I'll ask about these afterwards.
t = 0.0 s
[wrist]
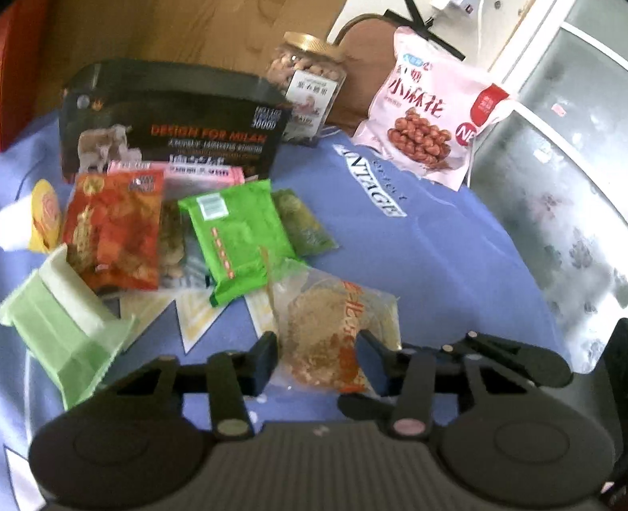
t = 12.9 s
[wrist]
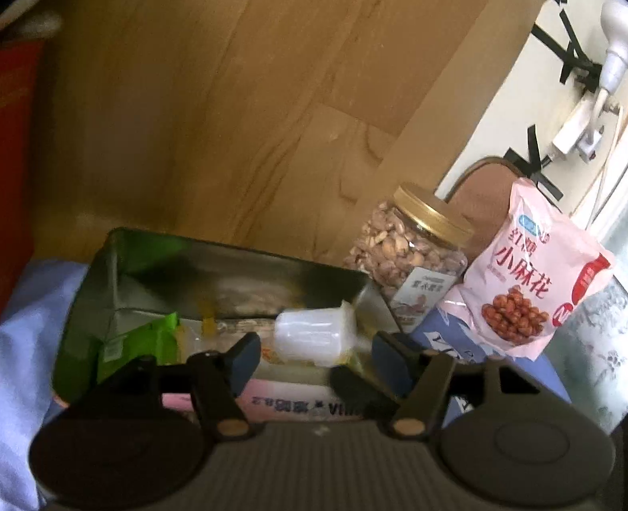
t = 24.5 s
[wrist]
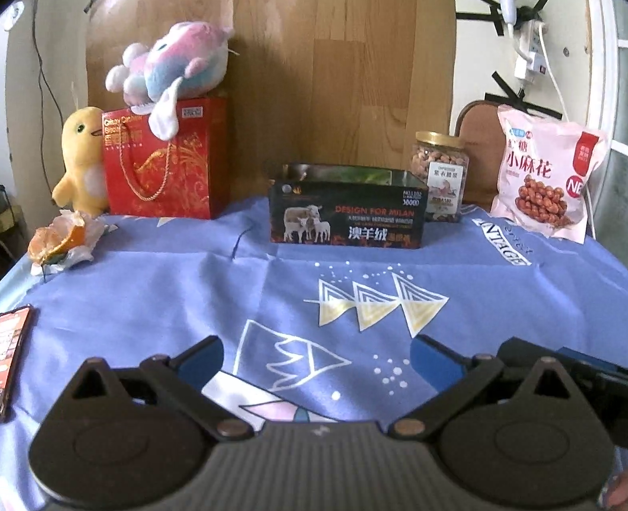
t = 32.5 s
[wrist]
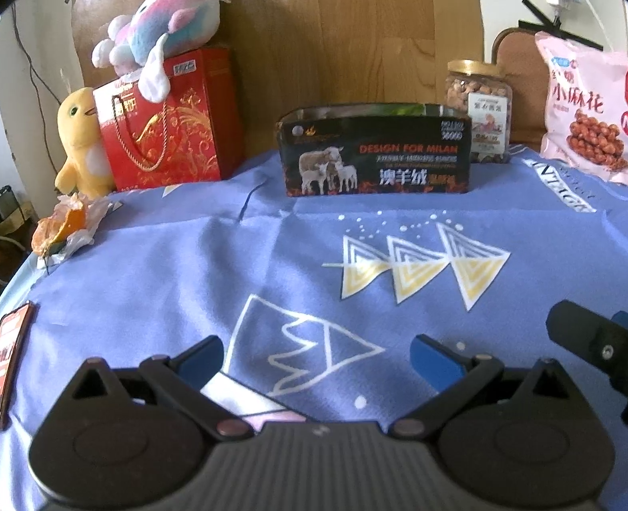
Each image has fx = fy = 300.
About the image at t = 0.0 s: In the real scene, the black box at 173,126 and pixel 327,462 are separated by 0.24 m, point to point.
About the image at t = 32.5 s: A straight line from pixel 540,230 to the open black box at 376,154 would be 0.18 m long.
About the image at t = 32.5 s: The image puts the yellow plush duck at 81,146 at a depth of 0.36 m.
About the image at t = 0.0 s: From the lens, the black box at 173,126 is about 0.20 m away.
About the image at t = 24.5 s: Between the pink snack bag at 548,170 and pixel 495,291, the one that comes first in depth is pixel 495,291.
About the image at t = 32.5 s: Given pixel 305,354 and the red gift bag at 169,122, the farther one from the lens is the red gift bag at 169,122.
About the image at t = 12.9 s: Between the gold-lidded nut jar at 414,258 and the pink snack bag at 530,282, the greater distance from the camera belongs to the pink snack bag.
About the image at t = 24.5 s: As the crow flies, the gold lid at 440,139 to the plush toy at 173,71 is 0.43 m.
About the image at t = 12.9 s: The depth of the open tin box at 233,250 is 0.20 m.
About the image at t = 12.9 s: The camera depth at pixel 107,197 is 0.22 m.
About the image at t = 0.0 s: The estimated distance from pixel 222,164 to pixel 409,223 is 0.22 m.
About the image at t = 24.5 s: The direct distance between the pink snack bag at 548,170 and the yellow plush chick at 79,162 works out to 0.84 m.
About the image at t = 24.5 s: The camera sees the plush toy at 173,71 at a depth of 0.33 m.
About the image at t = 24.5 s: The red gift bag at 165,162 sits 0.41 m from the camera.
